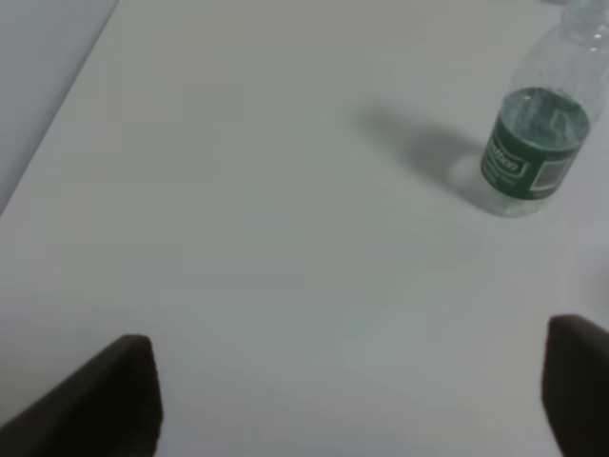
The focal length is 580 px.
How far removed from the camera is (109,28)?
1.855 feet

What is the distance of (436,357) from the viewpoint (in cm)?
36.6

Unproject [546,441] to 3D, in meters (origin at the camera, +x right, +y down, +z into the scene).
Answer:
(0.139, 0.124, 0.335)

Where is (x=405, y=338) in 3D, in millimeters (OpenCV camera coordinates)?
(66, 73, 375)

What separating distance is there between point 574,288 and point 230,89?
0.319 meters

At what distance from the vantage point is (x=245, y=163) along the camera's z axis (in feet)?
1.524

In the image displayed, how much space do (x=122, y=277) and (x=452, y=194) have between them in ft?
0.825

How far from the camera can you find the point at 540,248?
41.7cm

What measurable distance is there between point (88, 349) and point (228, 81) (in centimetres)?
26.4

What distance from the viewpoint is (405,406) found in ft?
1.148

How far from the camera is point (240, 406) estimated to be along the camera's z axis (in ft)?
1.151

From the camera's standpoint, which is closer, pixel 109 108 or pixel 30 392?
pixel 30 392

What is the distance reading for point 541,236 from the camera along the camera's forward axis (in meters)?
0.424

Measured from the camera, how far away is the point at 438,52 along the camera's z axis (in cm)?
54.9

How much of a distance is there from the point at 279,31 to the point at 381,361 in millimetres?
342

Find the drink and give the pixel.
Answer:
(533, 133)
